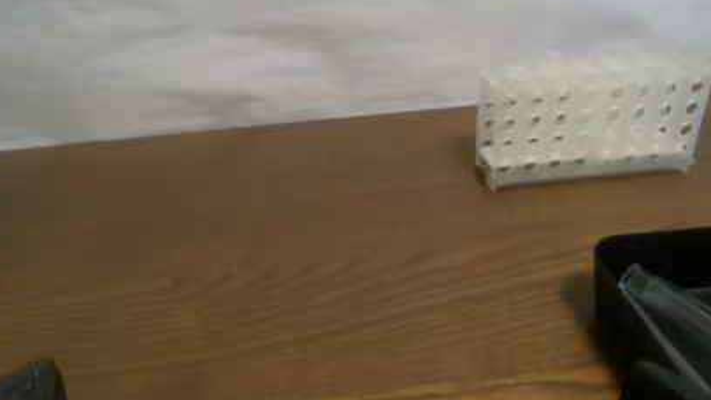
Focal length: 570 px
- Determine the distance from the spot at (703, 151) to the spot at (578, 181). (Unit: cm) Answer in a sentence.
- The 3D distance between the spot at (703, 151) and the spot at (578, 181) comes to 13.6 cm.
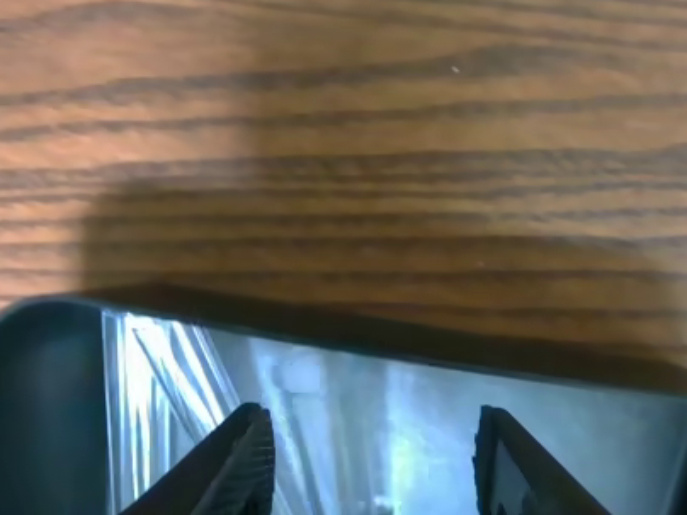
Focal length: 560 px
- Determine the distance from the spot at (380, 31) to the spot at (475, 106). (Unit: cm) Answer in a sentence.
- The 3D distance between the spot at (380, 31) and the spot at (475, 106) comes to 3.1 cm.
